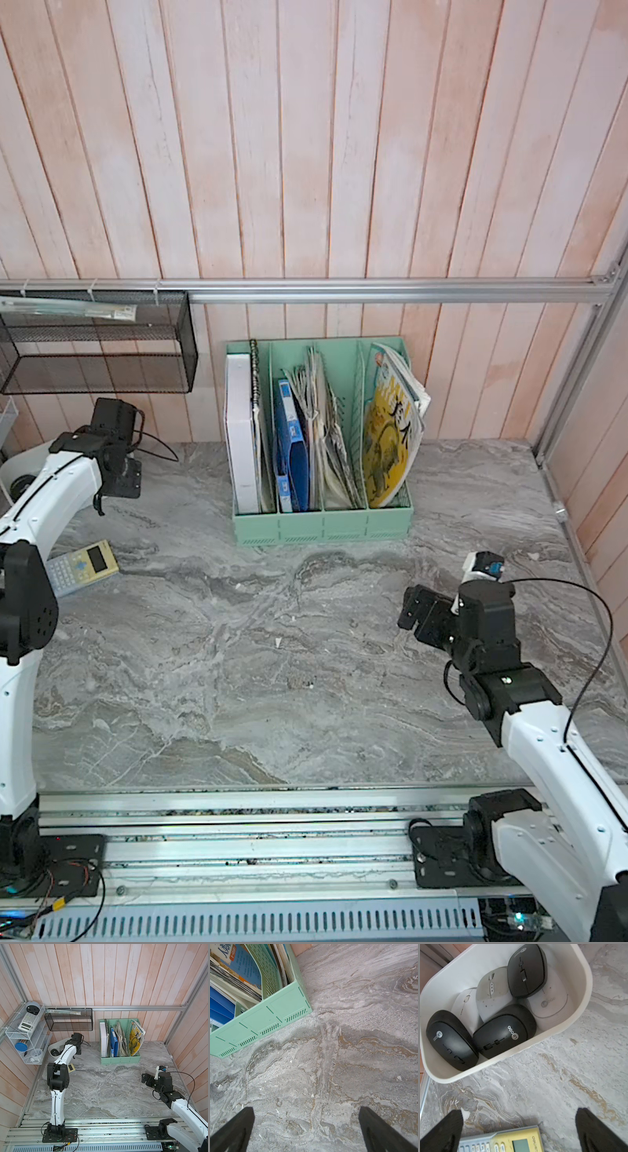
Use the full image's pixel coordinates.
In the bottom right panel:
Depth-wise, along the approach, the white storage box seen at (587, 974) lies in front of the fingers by 8.8 cm.
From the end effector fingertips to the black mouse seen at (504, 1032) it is 10.8 cm.
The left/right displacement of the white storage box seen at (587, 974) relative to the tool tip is 6.9 cm to the right.
